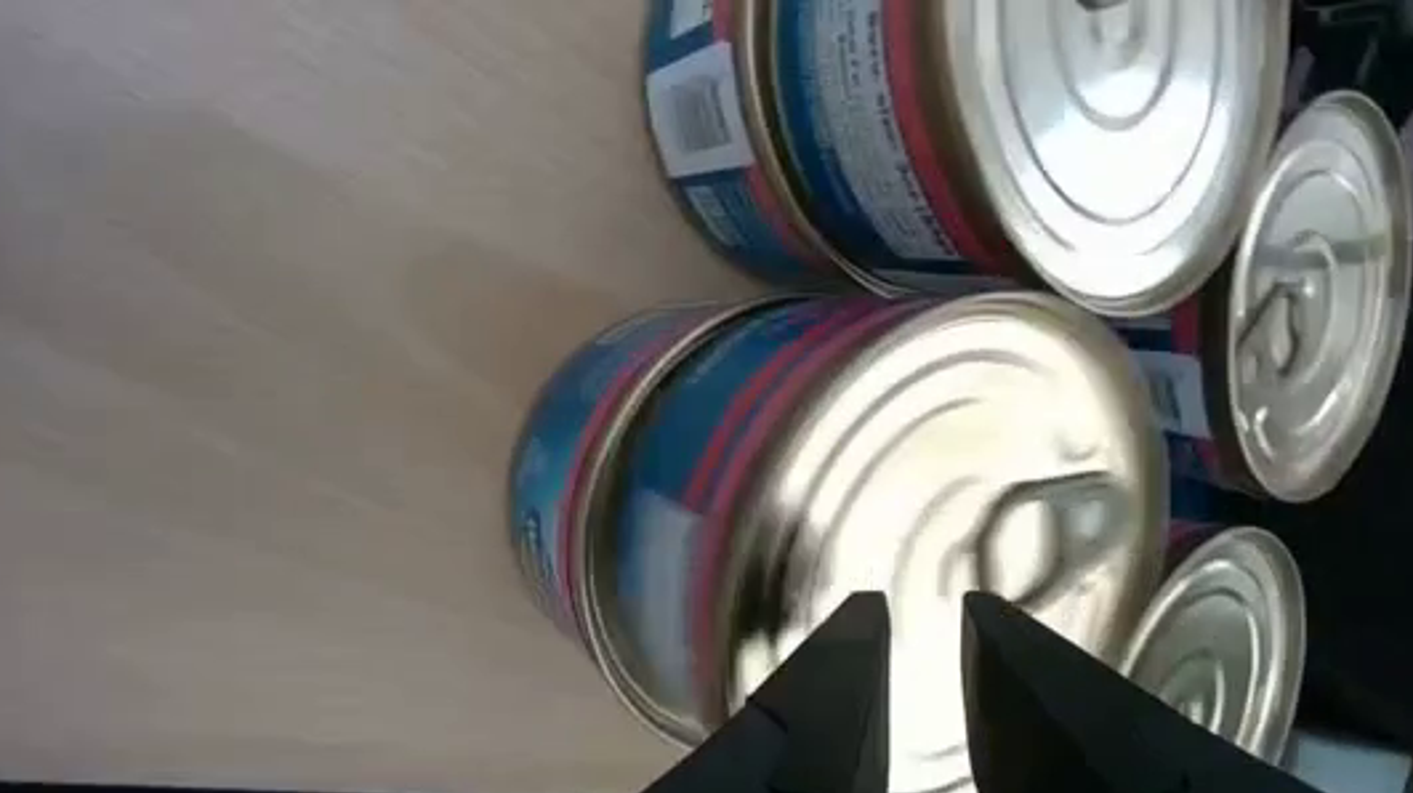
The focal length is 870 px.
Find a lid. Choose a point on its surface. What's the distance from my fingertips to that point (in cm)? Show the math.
Where the fingertips would meet: pixel (917, 638), depth ≈ 11.0 cm
Lid: pixel (1318, 307), depth ≈ 18.8 cm
Ahead = object depth − fingertip depth = 18.8 − 11.0 = 7.8 cm
Right of the fingertips ≈ 9.6 cm
Down from the fingertips ≈ -5.9 cm
Total distance = √(ahead² + right² + down²) = √(7.8² + 9.6² + (-5.9)²) = 13.7 cm
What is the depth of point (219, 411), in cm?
13.5
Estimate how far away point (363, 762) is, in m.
0.16
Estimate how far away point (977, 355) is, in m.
0.12
